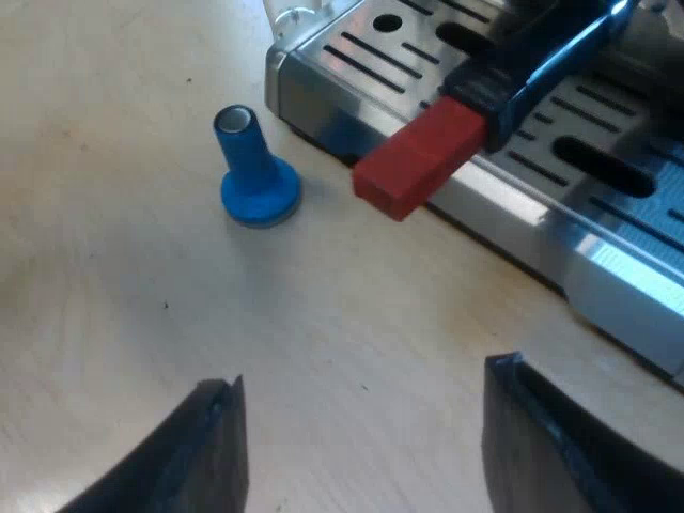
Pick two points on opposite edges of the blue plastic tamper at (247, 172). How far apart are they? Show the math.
Actual size ≈ 7.2 cm
Endpoints: (213, 124), (281, 220)
Size in pixels = √((281 - 213)² + (220 - 124)²) = 118 px
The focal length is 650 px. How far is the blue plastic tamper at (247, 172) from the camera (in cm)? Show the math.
Distance from the camera = focal length × actual size / size in pixels = 650 × 7.2 / 118 = 39.7 cm
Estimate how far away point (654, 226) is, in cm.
31.4
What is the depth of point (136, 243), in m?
0.415
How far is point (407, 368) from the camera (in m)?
0.349
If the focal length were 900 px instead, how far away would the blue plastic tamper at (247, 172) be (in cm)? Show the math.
Distance from the camera = focal length × actual size / size in pixels = 900 × 7.2 / 118 = 54.9 cm
